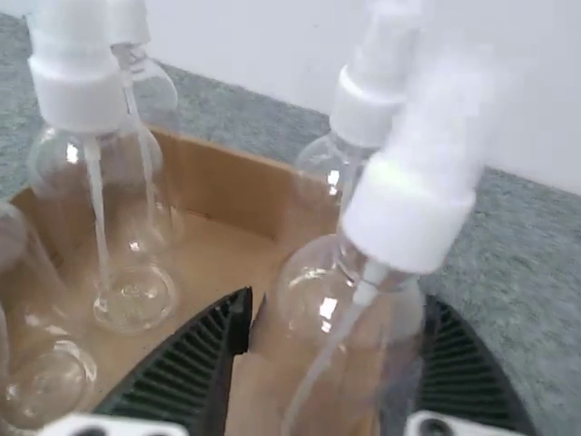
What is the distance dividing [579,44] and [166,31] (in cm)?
37.3

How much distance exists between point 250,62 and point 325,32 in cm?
9.1

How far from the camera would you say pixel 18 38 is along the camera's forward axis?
1.417 ft

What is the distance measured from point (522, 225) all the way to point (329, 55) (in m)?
0.222

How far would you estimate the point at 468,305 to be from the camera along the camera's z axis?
26.7cm

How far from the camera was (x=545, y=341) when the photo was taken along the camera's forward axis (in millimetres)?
257

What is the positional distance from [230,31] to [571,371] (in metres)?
0.395

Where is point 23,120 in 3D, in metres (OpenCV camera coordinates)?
(-0.221, -0.080, 0.347)

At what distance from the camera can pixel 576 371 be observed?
0.804 ft

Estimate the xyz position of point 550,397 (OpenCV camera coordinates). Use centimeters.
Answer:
(15.0, 10.3, 23.3)

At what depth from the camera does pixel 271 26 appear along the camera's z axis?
1.288ft

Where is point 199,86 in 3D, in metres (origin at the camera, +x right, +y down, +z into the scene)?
(-0.091, -0.134, 0.432)

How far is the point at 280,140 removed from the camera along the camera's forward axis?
0.387 metres

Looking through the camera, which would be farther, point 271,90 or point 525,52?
point 271,90

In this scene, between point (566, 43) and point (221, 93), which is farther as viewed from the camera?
point (221, 93)

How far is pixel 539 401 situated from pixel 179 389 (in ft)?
0.756

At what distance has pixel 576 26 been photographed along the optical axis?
0.952 feet

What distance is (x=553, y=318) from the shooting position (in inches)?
10.57

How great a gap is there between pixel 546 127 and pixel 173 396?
36.9cm

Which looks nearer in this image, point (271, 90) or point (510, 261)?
point (510, 261)

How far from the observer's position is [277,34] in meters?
0.396
